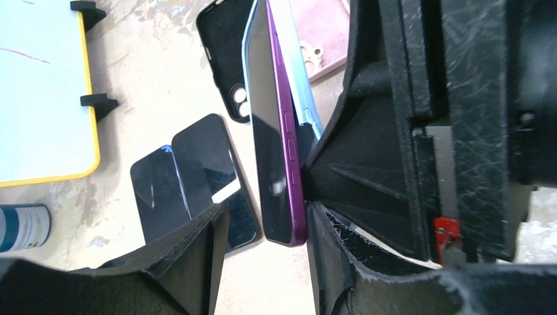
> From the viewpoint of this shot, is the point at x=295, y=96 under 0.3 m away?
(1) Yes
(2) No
(1) Yes
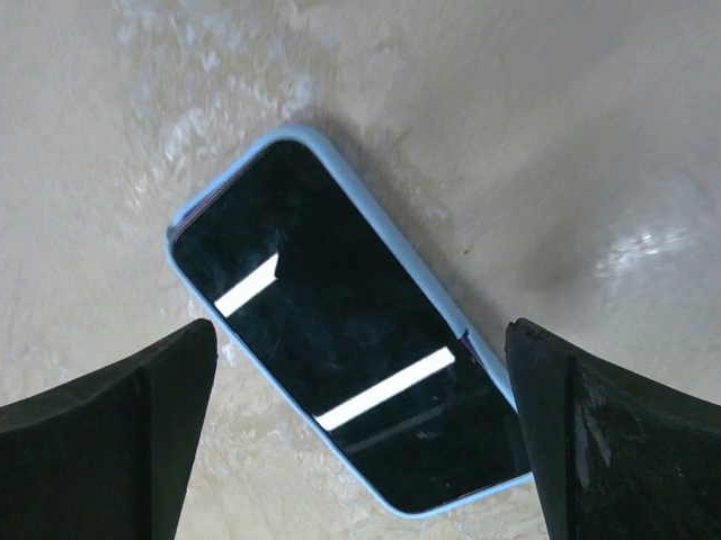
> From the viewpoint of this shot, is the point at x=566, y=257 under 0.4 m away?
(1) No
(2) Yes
(2) Yes
